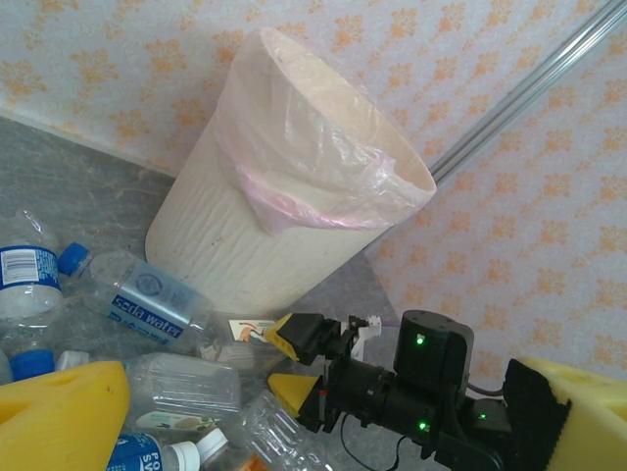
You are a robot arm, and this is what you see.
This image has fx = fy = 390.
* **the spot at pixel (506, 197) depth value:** 80.7cm
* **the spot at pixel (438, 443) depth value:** 35.1cm
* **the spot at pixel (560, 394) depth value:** 7.3cm
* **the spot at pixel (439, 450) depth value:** 34.7cm
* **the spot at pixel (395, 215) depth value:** 38.3cm
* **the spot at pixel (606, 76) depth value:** 72.1cm
